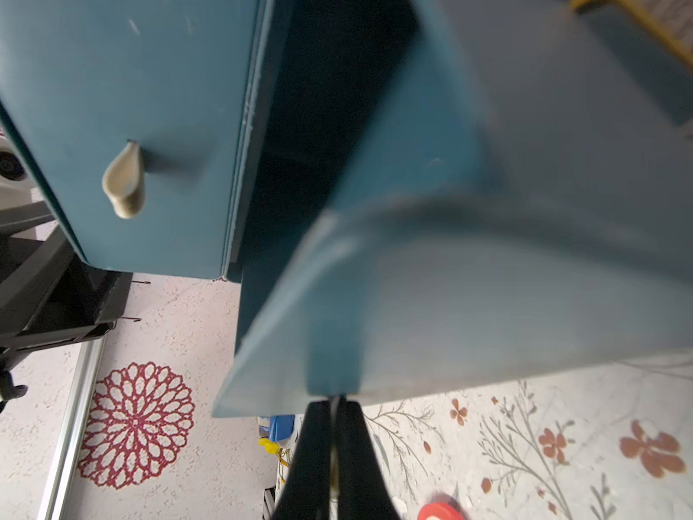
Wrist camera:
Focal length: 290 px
How far away does the point at 124,390 sit from the point where this was shot? A rough figure will do.
57 centimetres
Find the real distance, not the image one, between the point at 42,418 and the point at 95,251. A rough figure will do.
61 centimetres
depth of the point at 464,471 relative to the point at 559,486, how much more
A rough figure will do.
5 centimetres
For this image, is the point at 95,251 less than 36 centimetres away from the camera?
yes
Quick one: the point at 650,409 or the point at 42,418, which is farther out from the camera?
the point at 42,418
Estimate depth: the point at 89,376. A rough figure will do.
53 centimetres
